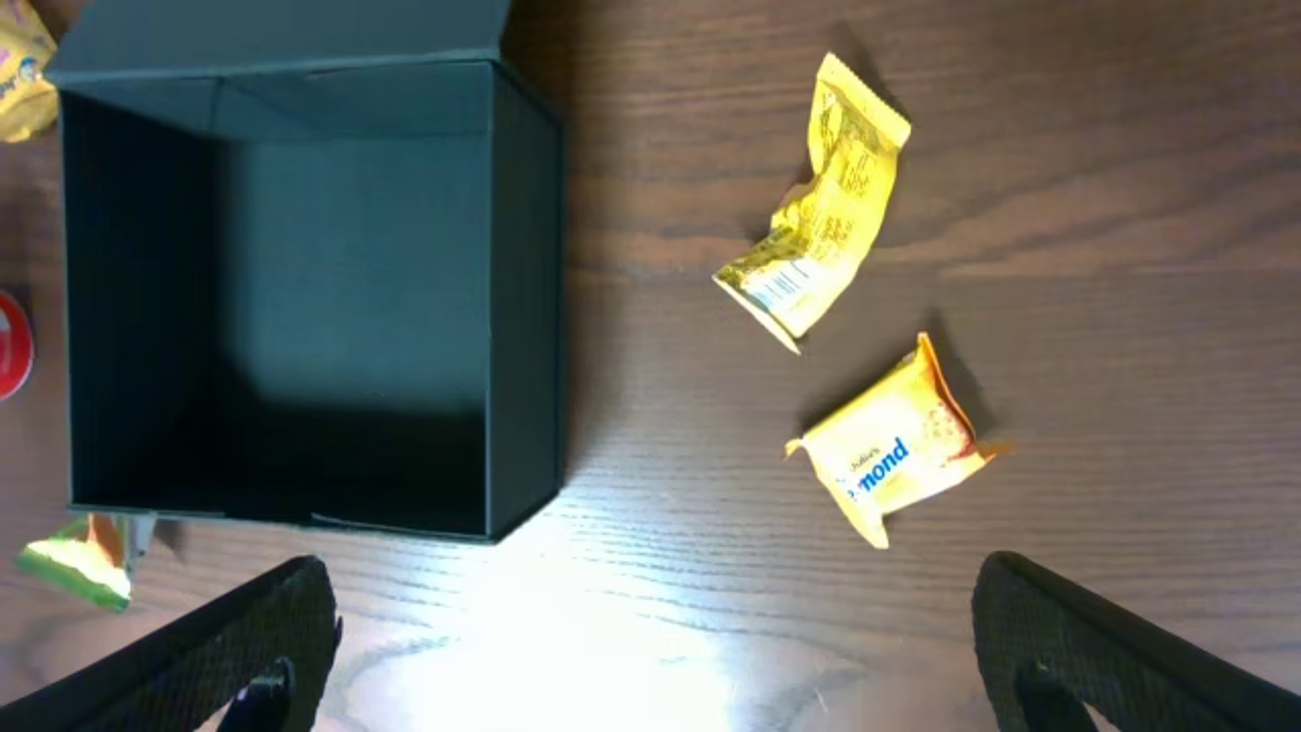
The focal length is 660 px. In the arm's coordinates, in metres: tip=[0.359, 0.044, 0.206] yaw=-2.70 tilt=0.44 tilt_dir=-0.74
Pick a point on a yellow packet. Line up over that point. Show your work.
Yellow packet: at (793, 275)
Going straight down, the gripper lands at: (728, 427)
Gap right in the image ≈ 0.027 m
Gap up in the image ≈ 0.066 m
Image right, in the arm's axes = (cos(yaw), sin(yaw)) = (cos(-2.70), sin(-2.70)) = (-0.904, -0.427)
Image up, in the arm's axes = (-sin(yaw), cos(yaw)) = (0.427, -0.904)
Move = gap right × image right + gap up × image up = 0.027 × (-0.904, -0.427) + 0.066 × (0.427, -0.904) = (0.004, -0.071) m
Target = tip + move = (0.359, 0.044) + (0.004, -0.071) = (0.363, -0.027) m
Length of the move = √(0.004² + (-0.071)²) = 0.071 m
Lined up to begin with (within 0.02 m)? 0.071 ≥ 0.02, so no
